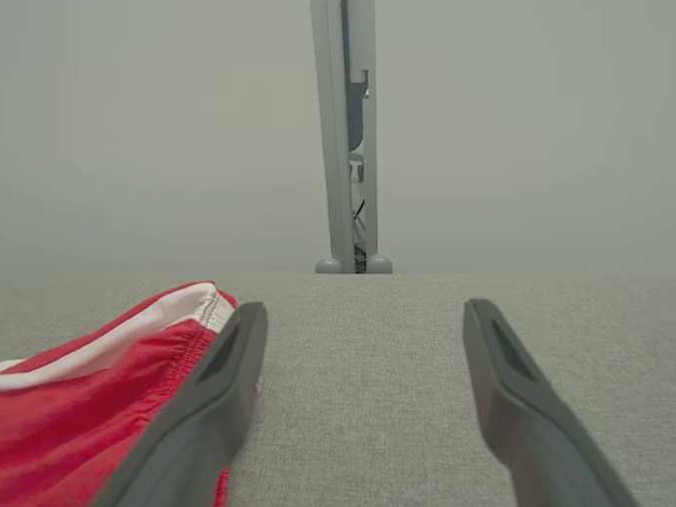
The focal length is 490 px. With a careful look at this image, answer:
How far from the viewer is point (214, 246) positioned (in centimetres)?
73.8

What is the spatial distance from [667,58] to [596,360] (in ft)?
1.535

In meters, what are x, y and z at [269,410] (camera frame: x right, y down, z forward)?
(-0.038, 0.087, 0.267)

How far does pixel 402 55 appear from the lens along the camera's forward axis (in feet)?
1.998

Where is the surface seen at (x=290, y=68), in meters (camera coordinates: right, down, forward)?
(-0.060, -0.231, 0.623)

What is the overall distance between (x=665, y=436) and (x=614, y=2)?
51.7 centimetres

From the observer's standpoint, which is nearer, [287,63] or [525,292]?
[525,292]

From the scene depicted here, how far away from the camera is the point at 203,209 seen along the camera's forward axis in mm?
713

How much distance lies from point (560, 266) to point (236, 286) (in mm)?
503

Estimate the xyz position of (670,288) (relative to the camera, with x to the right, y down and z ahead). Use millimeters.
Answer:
(277, 29, 391)

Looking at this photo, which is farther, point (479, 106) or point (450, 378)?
point (479, 106)

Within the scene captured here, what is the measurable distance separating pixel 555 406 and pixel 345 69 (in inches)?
24.28

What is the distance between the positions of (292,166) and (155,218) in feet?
0.721

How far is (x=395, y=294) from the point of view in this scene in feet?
1.282

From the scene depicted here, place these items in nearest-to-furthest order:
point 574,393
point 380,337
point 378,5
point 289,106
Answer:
1. point 574,393
2. point 380,337
3. point 378,5
4. point 289,106

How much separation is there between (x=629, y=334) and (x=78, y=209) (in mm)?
717

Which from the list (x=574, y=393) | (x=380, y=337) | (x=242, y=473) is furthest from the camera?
(x=380, y=337)

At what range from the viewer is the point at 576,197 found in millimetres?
655

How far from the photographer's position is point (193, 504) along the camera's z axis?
0.068 m

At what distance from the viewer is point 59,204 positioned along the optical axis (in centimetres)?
72.7

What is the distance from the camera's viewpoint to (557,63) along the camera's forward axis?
23.14 inches

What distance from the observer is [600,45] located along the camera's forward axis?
0.573m

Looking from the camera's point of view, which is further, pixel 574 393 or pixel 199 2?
pixel 199 2
